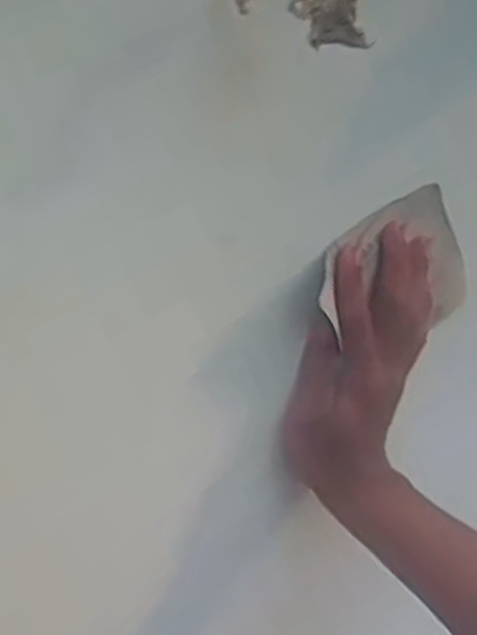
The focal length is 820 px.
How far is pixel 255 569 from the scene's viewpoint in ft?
1.79

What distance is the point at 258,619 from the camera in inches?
21.70

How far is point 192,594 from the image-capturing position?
537 millimetres

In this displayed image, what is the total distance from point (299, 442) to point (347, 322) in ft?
0.27

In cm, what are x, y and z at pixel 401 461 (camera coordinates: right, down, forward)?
(21.5, 18.5, 108.6)

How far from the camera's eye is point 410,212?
1.623 ft

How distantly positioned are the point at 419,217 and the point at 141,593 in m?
0.28

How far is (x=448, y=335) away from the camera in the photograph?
40.16 inches

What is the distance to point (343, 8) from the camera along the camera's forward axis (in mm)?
285

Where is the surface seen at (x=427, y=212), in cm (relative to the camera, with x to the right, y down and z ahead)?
(11.9, -6.6, 50.3)

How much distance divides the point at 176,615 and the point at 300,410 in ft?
0.50

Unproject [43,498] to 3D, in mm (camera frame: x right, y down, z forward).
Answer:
(-95, 88, 431)

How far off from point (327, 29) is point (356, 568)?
1.241ft

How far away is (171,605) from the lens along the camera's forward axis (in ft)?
1.75

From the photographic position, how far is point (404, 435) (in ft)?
3.54

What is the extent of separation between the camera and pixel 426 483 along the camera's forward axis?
107.9 centimetres

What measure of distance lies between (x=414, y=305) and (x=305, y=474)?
0.412ft
